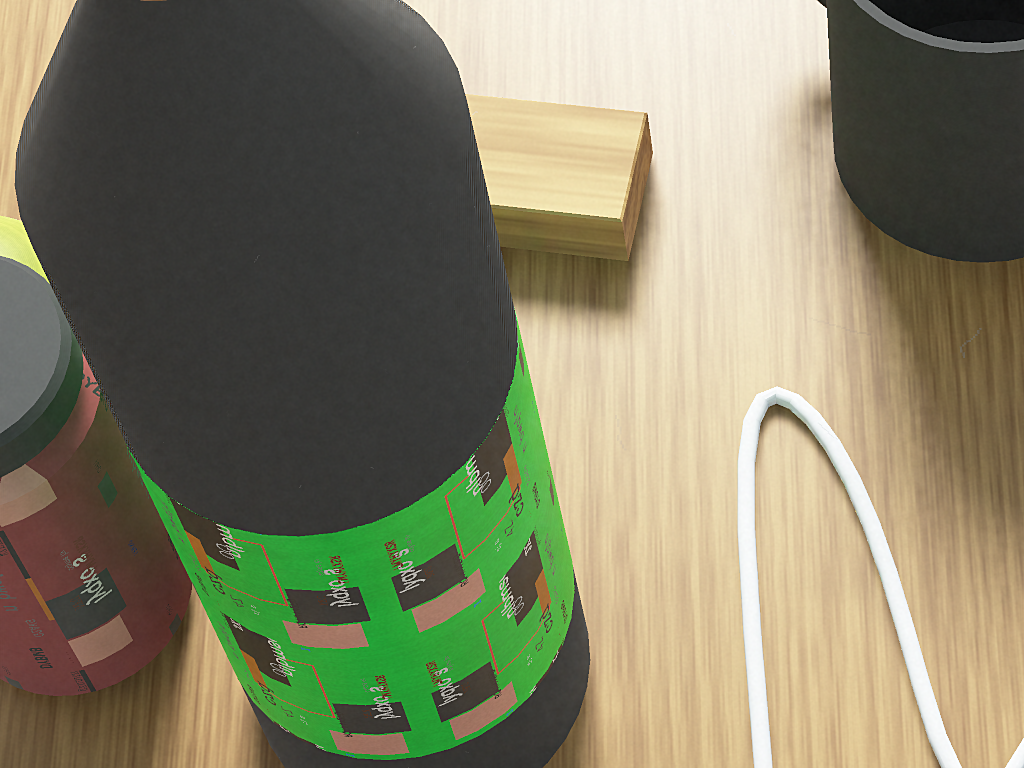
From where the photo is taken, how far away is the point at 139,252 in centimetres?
52.7

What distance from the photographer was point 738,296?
799 mm

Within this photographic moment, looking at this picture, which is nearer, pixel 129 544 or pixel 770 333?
pixel 129 544

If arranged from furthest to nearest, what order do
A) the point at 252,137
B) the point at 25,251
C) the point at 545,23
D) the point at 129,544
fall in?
the point at 545,23 > the point at 25,251 > the point at 129,544 > the point at 252,137

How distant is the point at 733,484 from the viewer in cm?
76.9

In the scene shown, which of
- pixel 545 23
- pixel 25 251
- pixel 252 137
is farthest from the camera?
pixel 545 23

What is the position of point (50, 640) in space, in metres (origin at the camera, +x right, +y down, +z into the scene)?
(-0.115, 0.064, 0.727)

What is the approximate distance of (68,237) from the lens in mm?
537

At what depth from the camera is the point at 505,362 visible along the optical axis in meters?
0.603

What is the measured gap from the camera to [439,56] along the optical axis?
1.814 ft

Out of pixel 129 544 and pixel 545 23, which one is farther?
pixel 545 23

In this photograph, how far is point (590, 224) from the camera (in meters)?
0.796

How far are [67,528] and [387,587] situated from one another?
0.104 meters

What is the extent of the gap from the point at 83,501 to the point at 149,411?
125 millimetres

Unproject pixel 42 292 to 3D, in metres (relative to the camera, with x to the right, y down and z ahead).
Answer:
(-0.109, -0.021, 0.674)

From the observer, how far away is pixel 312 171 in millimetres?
520

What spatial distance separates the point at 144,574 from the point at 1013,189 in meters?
0.247

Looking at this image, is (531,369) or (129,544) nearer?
(129,544)

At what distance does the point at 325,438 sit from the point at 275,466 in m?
0.013

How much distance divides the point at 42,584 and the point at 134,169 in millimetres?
209

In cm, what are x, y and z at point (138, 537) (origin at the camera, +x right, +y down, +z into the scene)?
(-9.2, 3.8, 72.0)

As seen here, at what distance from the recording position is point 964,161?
0.755 m

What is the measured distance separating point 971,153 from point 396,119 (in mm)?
261
